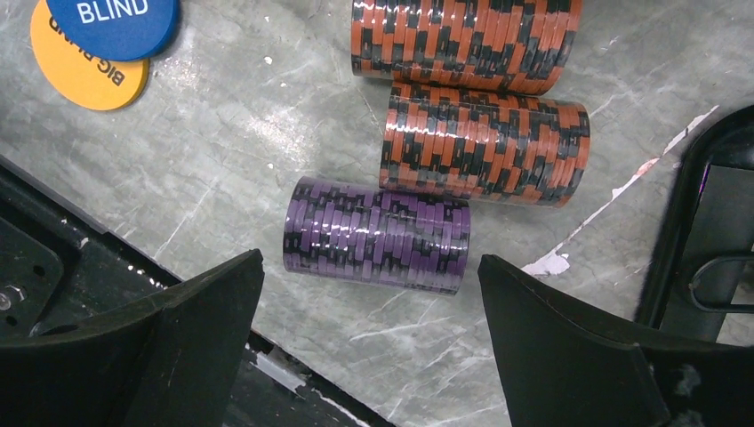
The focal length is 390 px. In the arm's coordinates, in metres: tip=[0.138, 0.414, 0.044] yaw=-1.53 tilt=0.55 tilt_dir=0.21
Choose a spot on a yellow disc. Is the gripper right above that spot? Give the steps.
Yellow disc: pixel (100, 84)
Spot straight below the gripper: (369, 260)
Gap right in the image ~ -0.117 m
Gap up in the image ~ 0.066 m
Image right, in the arm's axes = (cos(yaw), sin(yaw)) = (cos(-1.53), sin(-1.53)) = (0.041, -0.999)
Image up, in the arm's axes = (-sin(yaw), cos(yaw)) = (0.999, 0.041)
Move = gap right * image right + gap up * image up = -0.117 * (0.041, -0.999) + 0.066 * (0.999, 0.041) = (0.061, 0.120) m
Goal = tip + move = (0.138, 0.414) + (0.061, 0.120) = (0.199, 0.534) m
Length of the move = sqrt(0.061**2 + 0.120**2) = 0.135 m
Lined up (within 0.02 m)? 0.135 >= 0.02, so no
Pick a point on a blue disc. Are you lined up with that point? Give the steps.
Blue disc: pixel (121, 30)
Spot straight below the gripper: (369, 260)
Gap right in the image ~ -0.100 m
Gap up in the image ~ 0.086 m
Image right, in the arm's axes = (cos(yaw), sin(yaw)) = (cos(-1.53), sin(-1.53)) = (0.041, -0.999)
Image up, in the arm's axes = (-sin(yaw), cos(yaw)) = (0.999, 0.041)
Move = gap right * image right + gap up * image up = -0.100 * (0.041, -0.999) + 0.086 * (0.999, 0.041) = (0.082, 0.103) m
Goal = tip + move = (0.138, 0.414) + (0.082, 0.103) = (0.220, 0.517) m
Length of the move = sqrt(0.082**2 + 0.103**2) = 0.132 m
Lined up (within 0.02 m)? 0.132 >= 0.02, so no
